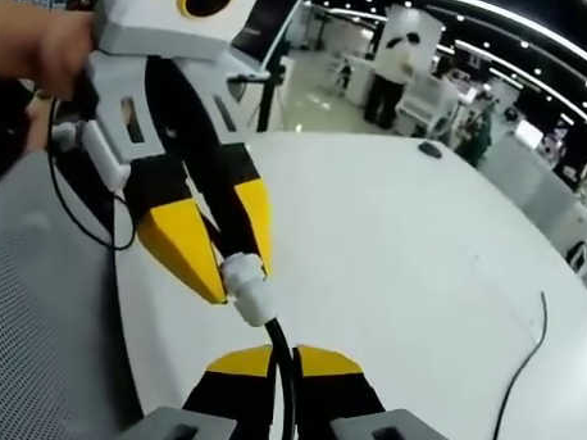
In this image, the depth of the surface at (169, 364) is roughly 8.5 inches.
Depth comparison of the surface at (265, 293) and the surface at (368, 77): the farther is the surface at (368, 77).
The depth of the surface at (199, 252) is 4.2 inches.
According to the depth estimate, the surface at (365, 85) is 140.5 inches from the camera.
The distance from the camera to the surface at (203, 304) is 11.0 inches.
